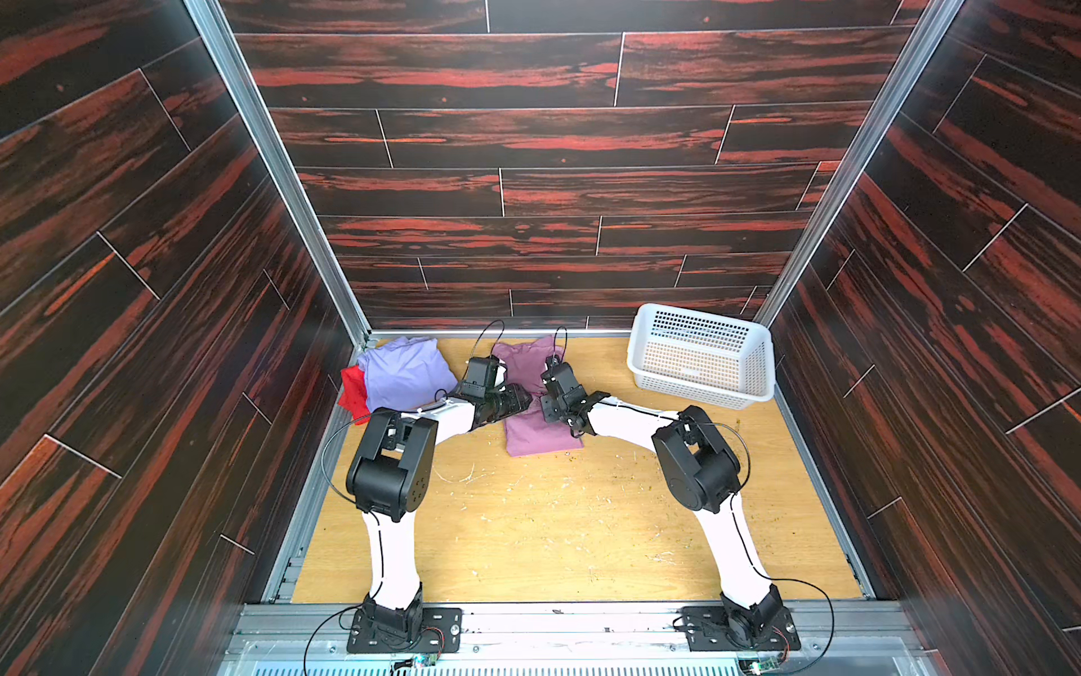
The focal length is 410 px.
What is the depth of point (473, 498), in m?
0.916
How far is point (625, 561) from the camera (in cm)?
83.5
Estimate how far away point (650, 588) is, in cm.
80.3
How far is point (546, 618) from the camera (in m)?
0.782
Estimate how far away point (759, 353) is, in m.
1.081
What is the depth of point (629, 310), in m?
1.153
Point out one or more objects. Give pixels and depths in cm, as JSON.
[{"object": "aluminium front rail", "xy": [501, 639], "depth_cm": 74.7}]
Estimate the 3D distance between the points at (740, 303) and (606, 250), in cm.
46.1
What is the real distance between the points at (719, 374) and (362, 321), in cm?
103.0
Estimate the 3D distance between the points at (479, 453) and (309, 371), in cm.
45.6
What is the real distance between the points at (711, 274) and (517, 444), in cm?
67.3
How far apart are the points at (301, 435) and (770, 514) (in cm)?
107.7
